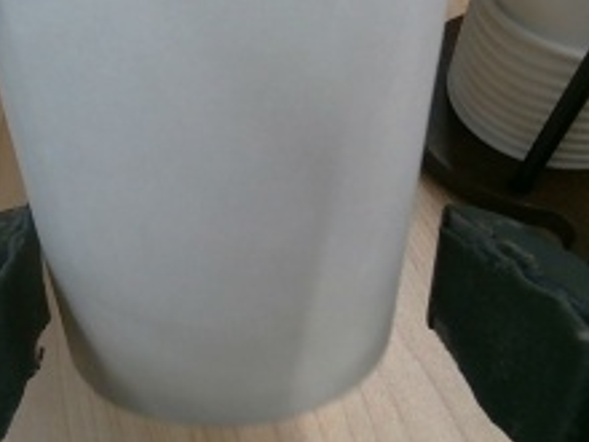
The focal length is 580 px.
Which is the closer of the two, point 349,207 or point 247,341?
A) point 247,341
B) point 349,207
B) point 349,207

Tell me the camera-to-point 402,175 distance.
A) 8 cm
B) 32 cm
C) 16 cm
A) 8 cm

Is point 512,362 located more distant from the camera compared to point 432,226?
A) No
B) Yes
A) No

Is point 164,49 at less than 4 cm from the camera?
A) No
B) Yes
A) No

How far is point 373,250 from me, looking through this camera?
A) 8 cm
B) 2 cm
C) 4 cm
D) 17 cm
A) 8 cm

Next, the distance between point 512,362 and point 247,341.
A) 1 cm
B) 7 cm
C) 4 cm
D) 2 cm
C) 4 cm

